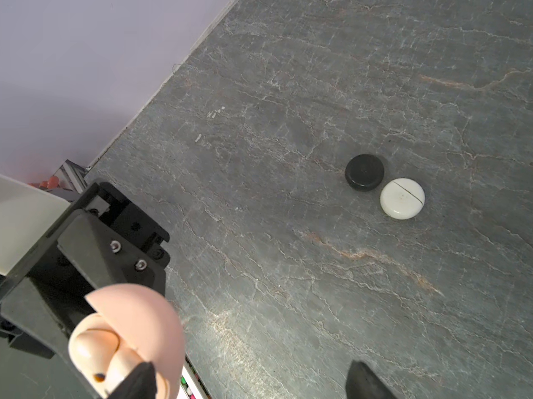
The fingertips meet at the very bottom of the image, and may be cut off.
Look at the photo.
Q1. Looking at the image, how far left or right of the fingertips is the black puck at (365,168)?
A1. Roughly 15.5 centimeters to the right.

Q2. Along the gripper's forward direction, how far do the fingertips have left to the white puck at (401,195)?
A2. Something like 26.9 centimeters.

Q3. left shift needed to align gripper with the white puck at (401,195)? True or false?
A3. False.

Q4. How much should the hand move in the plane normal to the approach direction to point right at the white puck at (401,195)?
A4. Move the gripper 19.0 centimeters to the right and 4.6 centimeters down.

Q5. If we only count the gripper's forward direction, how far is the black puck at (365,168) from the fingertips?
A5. About 31.0 centimeters.

